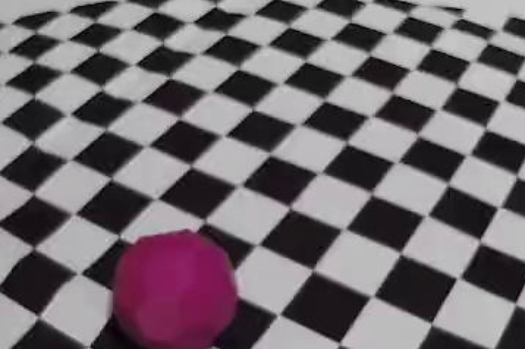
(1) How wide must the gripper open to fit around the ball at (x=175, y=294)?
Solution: 3.4 centimeters.
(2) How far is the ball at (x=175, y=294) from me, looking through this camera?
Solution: 20.3 centimeters.
